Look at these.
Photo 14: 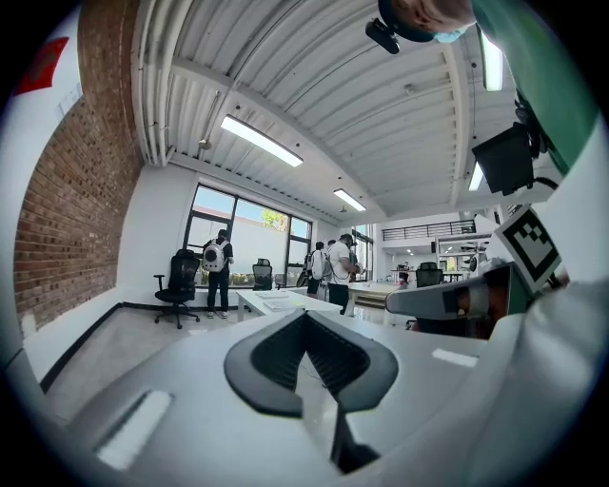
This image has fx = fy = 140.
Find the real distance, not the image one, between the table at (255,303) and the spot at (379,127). Around 7.9ft.
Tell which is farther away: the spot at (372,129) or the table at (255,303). The spot at (372,129).
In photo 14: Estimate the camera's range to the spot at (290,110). Around 4.5ft.
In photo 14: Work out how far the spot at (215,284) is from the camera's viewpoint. Around 7.2ft.
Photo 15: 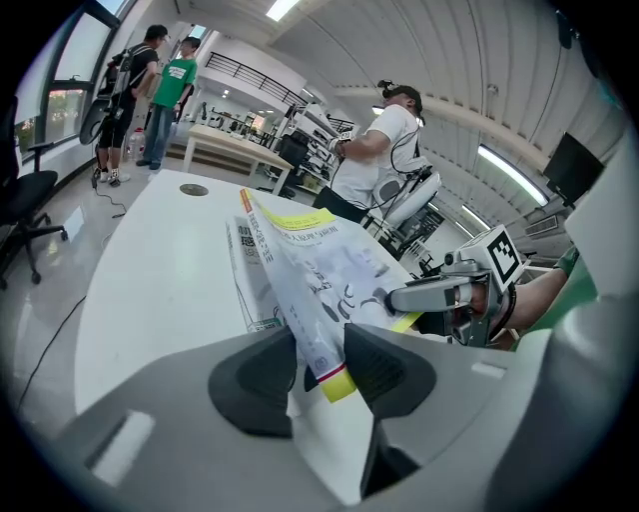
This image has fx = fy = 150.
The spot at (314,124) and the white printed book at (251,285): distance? Around 14.3ft.
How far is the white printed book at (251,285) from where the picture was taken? Around 0.5ft.
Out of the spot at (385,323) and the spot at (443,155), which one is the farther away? The spot at (443,155).
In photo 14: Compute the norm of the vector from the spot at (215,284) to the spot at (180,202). Around 5.5ft.
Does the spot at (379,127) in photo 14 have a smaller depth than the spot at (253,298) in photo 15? No.
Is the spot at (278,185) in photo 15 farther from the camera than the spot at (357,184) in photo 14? No.
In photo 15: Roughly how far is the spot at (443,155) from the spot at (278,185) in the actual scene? Around 12.7ft.
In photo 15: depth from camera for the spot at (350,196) Around 2.7ft.
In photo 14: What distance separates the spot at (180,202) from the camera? Around 7.0ft.
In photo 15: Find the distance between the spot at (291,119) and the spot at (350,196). Around 11.4ft.
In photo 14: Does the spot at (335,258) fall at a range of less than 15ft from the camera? Yes.
